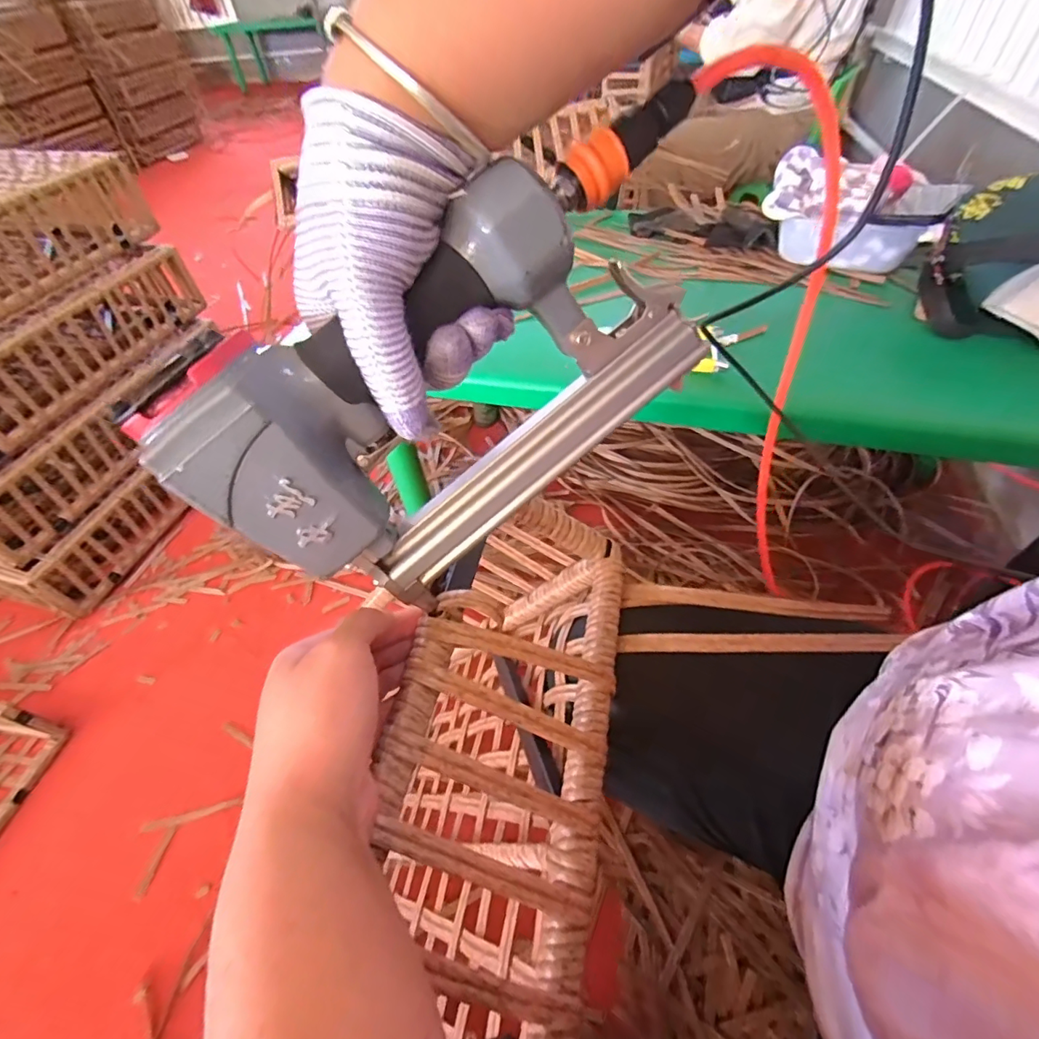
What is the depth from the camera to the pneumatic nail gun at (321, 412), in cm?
24.7
